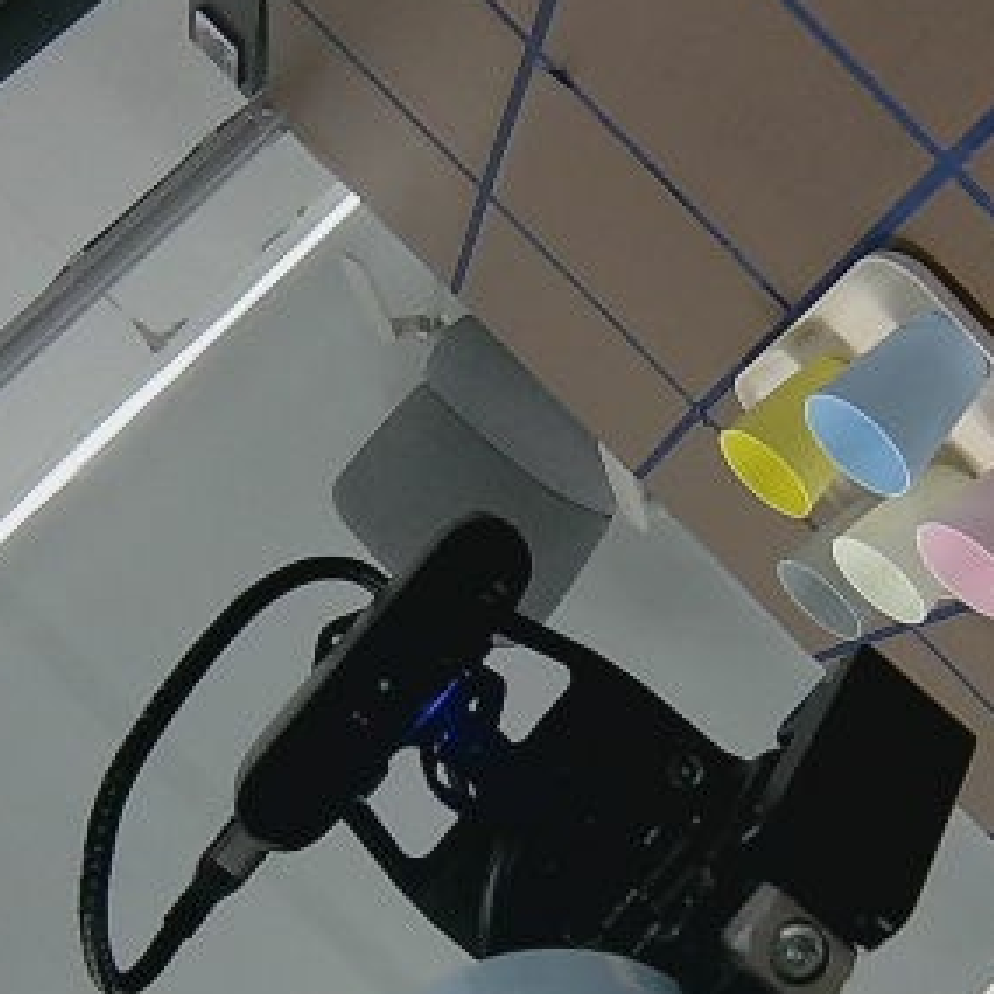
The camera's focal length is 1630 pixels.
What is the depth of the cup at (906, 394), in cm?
88.7
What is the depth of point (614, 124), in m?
1.036
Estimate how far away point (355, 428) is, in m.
2.647
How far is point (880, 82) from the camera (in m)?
0.806
